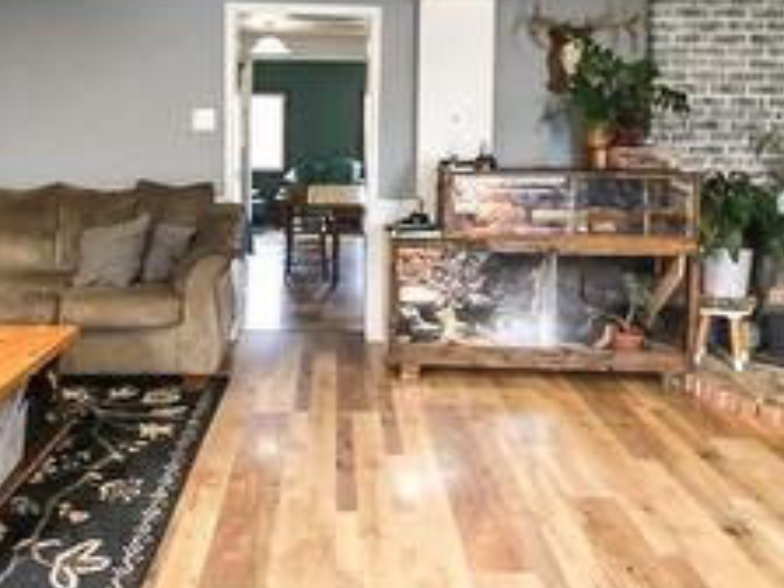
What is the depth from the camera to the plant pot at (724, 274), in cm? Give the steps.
Edge pixels: (721, 247), (721, 301)
Actual size across the line of sight ≈ 26.6 cm
Size in pixels = 301 - 247 = 54 px
Focal length ≈ 830 px
Depth = focal length · actual size / size in pixels = 830 · 26.6 / 54 = 408.9 cm
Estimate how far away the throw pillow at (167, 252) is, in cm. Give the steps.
Edge pixels: (174, 223), (160, 282)
Actual size across the line of sight ≈ 31.6 cm
Size in pixels = √((174 - 160)² + (282 - 223)²) = 61 px
Depth = focal length · actual size / size in pixels = 830 · 31.6 / 61 = 430.0 cm
